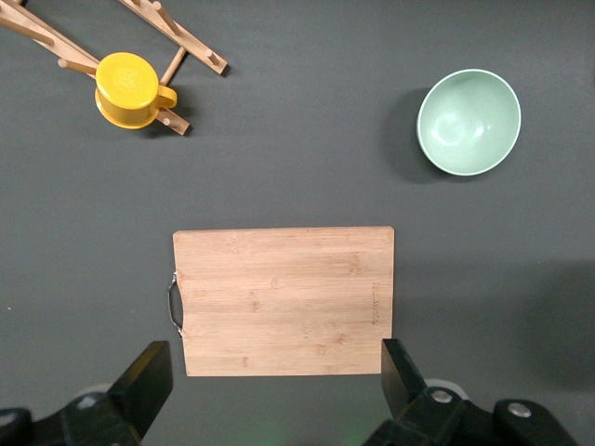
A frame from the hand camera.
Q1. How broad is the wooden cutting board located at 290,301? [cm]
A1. It's about 32.4cm across.

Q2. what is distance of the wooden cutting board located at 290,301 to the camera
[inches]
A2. Roughly 21.9in.

